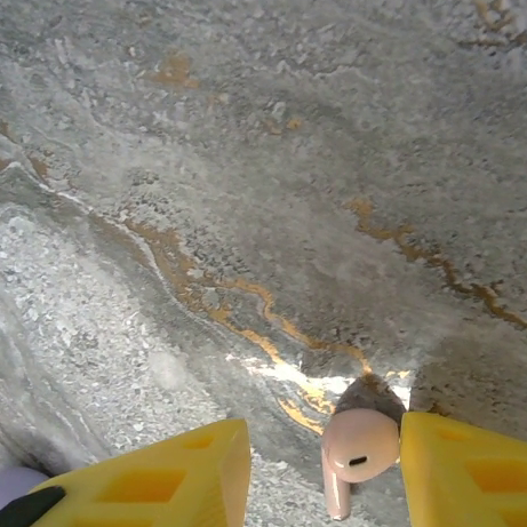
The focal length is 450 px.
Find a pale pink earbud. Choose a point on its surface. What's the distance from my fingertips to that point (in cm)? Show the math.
Where the fingertips would meet: at (324, 435), depth ~ 9.3 cm
Pale pink earbud: at (359, 446), depth ~ 9.1 cm
Ahead = object depth - fingertip depth = 9.1 - 9.3 = -0.2 cm
Right of the fingertips ~ 0.7 cm
Down from the fingertips ~ 0.1 cm
Straight-line distance = sqrt(ahead**2 + right**2 + down**2) = sqrt((-0.2)**2 + 0.7**2 + 0.1**2) = 0.7 cm
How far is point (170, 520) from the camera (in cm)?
5.6
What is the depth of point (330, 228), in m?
0.089
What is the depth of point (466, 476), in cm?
6.5
